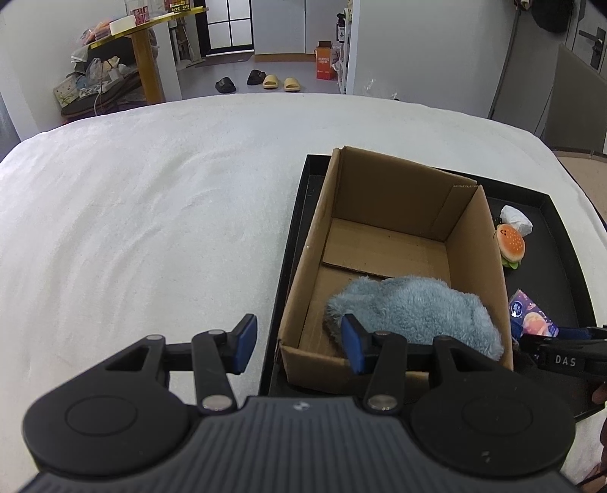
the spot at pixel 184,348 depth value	92 mm
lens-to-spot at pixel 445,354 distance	79 mm
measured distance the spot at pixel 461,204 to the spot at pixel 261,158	311 mm
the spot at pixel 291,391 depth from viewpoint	211 mm
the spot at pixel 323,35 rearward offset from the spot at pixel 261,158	1521 mm
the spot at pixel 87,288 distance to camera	284 mm
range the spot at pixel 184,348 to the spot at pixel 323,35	2734 mm
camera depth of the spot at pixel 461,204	259 mm
